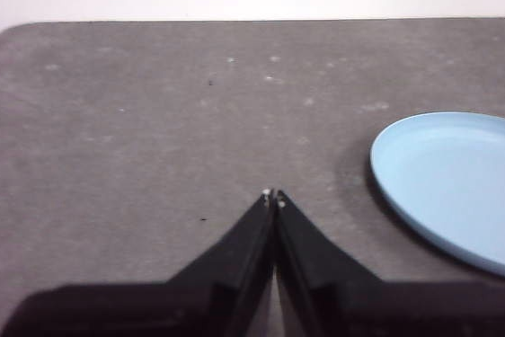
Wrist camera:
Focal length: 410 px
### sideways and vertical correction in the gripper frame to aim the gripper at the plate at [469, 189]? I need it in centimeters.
right 16.4 and down 10.1

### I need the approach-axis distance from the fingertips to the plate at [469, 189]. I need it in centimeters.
18.7

